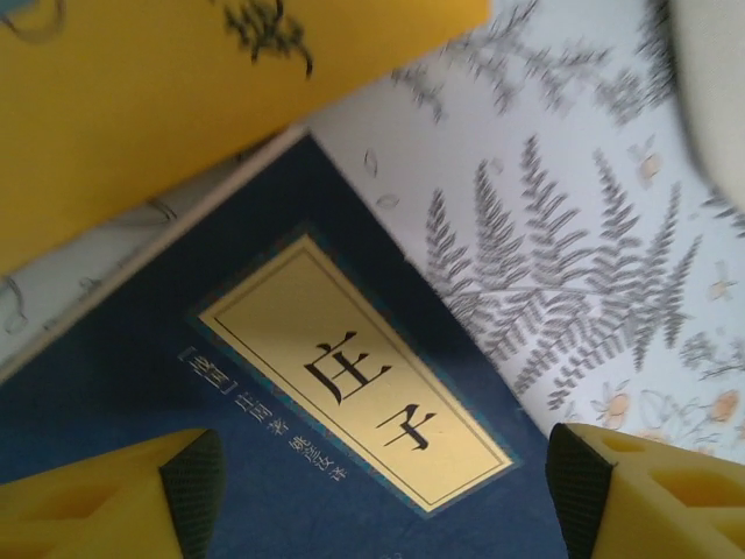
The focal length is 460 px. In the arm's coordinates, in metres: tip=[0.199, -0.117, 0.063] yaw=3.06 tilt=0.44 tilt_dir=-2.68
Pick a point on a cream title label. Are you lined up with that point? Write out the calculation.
Cream title label: at (355, 373)
Where the gripper would land: (353, 401)
Offset right in the picture ≈ 0.000 m
Offset up in the picture ≈ 0.008 m
Picture right, in the arm's axes = (cos(yaw), sin(yaw)) = (cos(3.06), sin(3.06)) = (-0.997, 0.082)
Picture up, in the arm's axes = (-sin(yaw), cos(yaw)) = (-0.082, -0.997)
Move = offset right × picture right + offset up × picture up = 0.000 × (-0.997, 0.082) + 0.008 × (-0.082, -0.997) = (-0.001, -0.008) m
New position = tip + move = (0.199, -0.117) + (-0.001, -0.008) = (0.198, -0.125) m
Distance to move = √((-0.001)² + (-0.008)²) = 0.008 m
Lined up (within 0.02 m)? 0.008 < 0.02, so yes
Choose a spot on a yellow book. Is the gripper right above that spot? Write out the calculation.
Yellow book: at (176, 105)
Where the gripper would land: (353, 401)
Offset right in the picture ≈ -0.034 m
Offset up in the picture ≈ 0.070 m
Picture right, in the arm's axes = (cos(yaw), sin(yaw)) = (cos(3.06), sin(3.06)) = (-0.997, 0.082)
Picture up, in the arm's axes = (-sin(yaw), cos(yaw)) = (-0.082, -0.997)
Move = offset right × picture right + offset up × picture up = -0.034 × (-0.997, 0.082) + 0.070 × (-0.082, -0.997) = (0.028, -0.073) m
New position = tip + move = (0.199, -0.117) + (0.028, -0.073) = (0.227, -0.190) m
Distance to move = √(0.028² + (-0.073)²) = 0.078 m
Lined up (within 0.02 m)? 0.078 ≥ 0.02, so no
